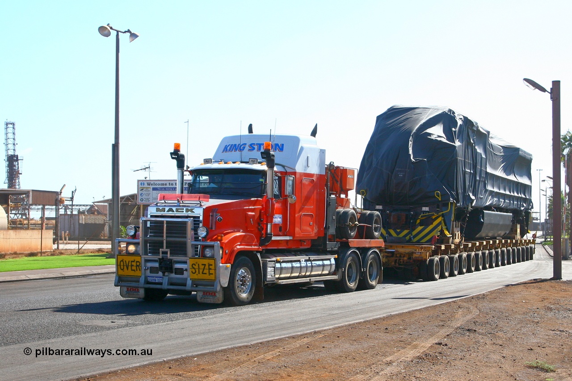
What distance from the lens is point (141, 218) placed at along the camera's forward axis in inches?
492

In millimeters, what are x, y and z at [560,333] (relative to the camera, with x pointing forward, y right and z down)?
(9500, 4365, 2273)

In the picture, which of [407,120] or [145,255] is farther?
[407,120]

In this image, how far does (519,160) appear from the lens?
102 ft

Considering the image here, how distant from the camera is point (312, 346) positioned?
26.5 ft

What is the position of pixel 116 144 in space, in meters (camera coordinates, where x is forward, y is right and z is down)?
(24.45, -6.92, -1.86)

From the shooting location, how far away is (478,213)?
2527cm

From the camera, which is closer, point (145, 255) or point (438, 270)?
point (145, 255)

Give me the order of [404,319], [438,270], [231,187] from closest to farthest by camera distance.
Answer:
[404,319], [231,187], [438,270]

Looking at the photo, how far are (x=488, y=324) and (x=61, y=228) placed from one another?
68.9 metres

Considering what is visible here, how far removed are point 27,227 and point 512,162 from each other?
35.7 metres

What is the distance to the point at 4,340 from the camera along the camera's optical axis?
337 inches

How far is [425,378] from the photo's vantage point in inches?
254

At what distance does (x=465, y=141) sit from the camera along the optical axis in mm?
22500

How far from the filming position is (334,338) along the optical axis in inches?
342

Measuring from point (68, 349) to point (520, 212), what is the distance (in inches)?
1177

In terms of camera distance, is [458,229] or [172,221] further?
[458,229]

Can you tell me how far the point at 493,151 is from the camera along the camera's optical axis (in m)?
26.8

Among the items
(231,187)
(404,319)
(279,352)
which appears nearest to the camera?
(279,352)

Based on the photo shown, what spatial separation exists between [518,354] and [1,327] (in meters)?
7.83

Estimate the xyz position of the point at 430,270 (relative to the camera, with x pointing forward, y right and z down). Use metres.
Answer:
(20.12, 4.85, 2.69)

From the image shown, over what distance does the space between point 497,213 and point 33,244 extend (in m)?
24.5

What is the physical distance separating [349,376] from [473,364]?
1692mm
